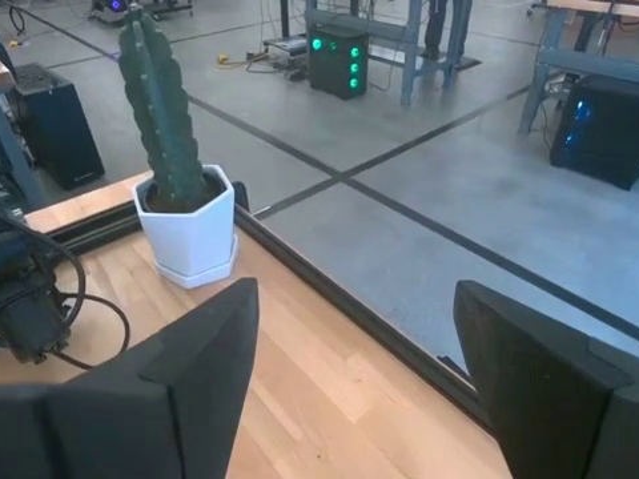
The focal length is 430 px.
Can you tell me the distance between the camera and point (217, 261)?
0.630 meters

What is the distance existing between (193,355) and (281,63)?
4505mm

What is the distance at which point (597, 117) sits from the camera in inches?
92.97

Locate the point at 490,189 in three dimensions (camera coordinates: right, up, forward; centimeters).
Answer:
(95.3, 27.9, 240.9)

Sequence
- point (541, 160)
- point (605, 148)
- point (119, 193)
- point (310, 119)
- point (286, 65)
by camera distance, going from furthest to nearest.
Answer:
1. point (286, 65)
2. point (310, 119)
3. point (541, 160)
4. point (605, 148)
5. point (119, 193)

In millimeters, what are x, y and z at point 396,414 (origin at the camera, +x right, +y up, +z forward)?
(83, -190, 471)

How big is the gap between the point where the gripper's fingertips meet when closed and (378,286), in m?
1.720

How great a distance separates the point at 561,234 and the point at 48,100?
2.681 metres

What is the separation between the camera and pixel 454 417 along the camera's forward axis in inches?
18.38

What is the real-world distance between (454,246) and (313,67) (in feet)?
7.487

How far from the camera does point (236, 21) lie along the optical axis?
17.632ft

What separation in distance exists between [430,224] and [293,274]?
1.615 m

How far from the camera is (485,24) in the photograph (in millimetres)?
5238

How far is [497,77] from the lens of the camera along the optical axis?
152.53 inches

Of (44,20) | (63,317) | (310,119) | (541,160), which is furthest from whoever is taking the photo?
(44,20)

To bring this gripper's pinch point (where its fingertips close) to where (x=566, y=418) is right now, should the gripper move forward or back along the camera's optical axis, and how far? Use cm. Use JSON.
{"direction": "back", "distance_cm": 4.5}

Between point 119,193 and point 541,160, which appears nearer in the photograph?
point 119,193

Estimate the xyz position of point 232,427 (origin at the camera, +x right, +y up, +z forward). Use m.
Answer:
(-0.018, -0.039, 0.089)

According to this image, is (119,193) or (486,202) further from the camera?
(486,202)

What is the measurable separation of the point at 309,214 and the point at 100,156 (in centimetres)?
146.4

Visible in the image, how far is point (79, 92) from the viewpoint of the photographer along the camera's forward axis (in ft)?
11.992

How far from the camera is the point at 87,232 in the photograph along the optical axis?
0.731 metres

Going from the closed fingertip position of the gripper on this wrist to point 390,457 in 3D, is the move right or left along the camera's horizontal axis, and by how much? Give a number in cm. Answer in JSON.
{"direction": "right", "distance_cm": 6.2}

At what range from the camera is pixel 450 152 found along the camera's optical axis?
2.772 meters

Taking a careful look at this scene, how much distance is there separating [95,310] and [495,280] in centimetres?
162.0

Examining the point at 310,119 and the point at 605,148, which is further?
the point at 310,119

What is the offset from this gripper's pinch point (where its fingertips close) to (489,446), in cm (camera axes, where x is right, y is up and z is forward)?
(16.4, -19.4, 33.2)
